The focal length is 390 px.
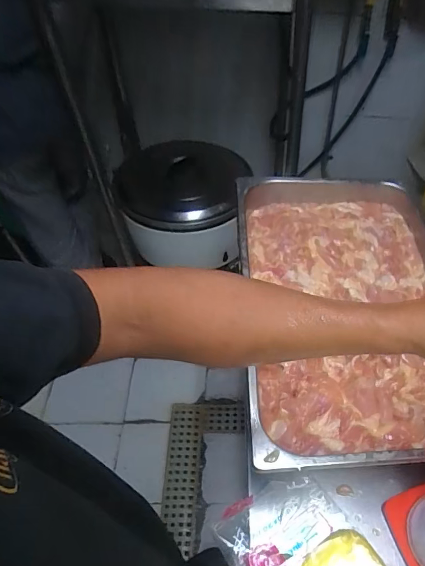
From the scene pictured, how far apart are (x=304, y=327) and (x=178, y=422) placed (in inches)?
48.01

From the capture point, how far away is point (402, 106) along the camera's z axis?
149.3 centimetres

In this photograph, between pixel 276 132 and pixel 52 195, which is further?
pixel 276 132

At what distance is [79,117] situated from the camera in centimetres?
135.6

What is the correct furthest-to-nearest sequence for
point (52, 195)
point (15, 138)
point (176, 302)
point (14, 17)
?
point (52, 195)
point (15, 138)
point (14, 17)
point (176, 302)

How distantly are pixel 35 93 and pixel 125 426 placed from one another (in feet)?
3.251

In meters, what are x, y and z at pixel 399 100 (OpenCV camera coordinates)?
(0.680, -0.591, 1.483)

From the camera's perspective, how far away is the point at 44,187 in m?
1.301

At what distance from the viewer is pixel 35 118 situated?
117.2 centimetres

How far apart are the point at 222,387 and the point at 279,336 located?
1.197 m

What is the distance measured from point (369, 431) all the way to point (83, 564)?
0.353 m

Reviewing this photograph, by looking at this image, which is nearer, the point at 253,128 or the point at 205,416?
the point at 205,416

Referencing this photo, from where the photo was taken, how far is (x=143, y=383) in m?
1.491

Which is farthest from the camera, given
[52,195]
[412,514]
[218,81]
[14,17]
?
[218,81]

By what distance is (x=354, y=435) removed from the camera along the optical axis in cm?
43.6

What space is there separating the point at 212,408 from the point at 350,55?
1279 mm

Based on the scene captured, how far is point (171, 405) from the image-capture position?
1.436 meters

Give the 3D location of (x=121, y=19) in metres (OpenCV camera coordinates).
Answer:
(-0.246, -0.758, 1.546)

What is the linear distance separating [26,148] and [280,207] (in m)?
0.746

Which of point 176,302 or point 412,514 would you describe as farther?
point 412,514

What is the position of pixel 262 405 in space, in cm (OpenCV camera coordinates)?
(6.9, 16.8, 48.3)

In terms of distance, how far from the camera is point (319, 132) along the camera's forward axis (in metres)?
1.657

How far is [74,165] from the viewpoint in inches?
54.70
